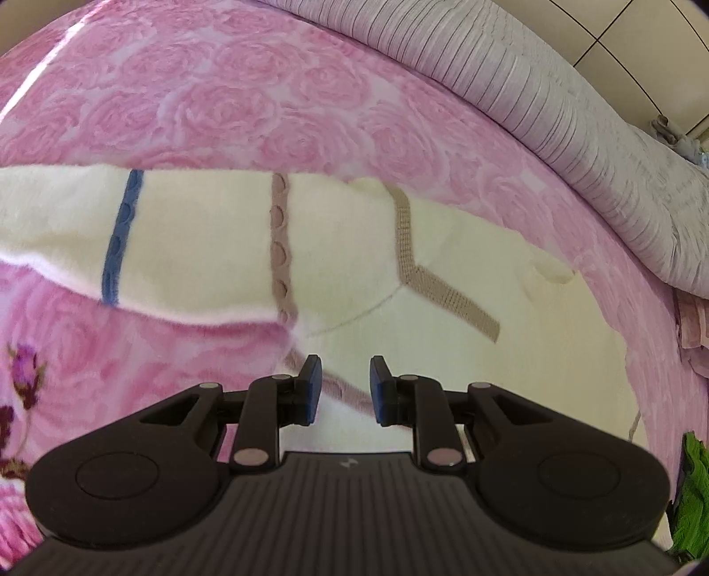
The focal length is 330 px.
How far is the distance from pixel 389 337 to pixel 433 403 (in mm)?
170

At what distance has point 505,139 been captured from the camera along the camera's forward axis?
1.489 ft

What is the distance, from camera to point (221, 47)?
340 millimetres

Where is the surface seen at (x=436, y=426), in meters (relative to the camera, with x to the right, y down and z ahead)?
(0.021, 0.033, 0.075)

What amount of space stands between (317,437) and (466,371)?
140mm

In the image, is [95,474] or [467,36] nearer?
[95,474]

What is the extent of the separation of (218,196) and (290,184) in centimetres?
6.4

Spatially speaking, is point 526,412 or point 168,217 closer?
point 526,412

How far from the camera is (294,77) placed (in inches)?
13.99

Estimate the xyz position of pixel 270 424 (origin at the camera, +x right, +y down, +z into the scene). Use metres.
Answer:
(-0.020, 0.033, 0.075)

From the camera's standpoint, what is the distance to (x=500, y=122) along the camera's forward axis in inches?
17.90

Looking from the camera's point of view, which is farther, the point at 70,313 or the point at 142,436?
the point at 70,313

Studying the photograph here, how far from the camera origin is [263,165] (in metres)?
0.296

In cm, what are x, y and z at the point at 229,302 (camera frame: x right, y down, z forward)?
(-8.7, 0.8, 22.8)

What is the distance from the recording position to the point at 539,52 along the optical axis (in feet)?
1.484

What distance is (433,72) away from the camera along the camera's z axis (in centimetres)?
42.3

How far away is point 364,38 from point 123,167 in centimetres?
39.4

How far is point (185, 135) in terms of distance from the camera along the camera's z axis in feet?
0.912

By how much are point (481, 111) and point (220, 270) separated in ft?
1.544

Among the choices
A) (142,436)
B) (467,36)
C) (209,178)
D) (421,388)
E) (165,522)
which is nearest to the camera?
(165,522)

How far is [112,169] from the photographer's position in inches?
9.17

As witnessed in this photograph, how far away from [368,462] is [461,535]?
1.02 inches

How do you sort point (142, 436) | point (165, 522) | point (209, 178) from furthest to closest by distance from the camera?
point (209, 178) → point (142, 436) → point (165, 522)
